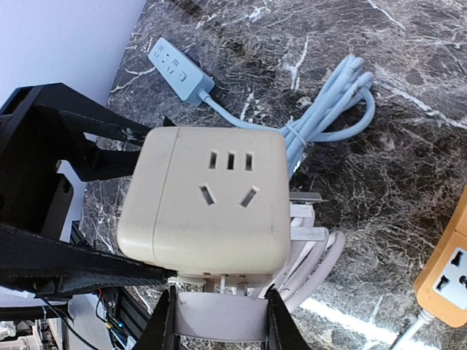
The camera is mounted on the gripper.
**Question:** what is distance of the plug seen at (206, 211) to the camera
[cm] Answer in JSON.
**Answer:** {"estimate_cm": 7.7}

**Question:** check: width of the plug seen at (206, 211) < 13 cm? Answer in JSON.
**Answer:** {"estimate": true}

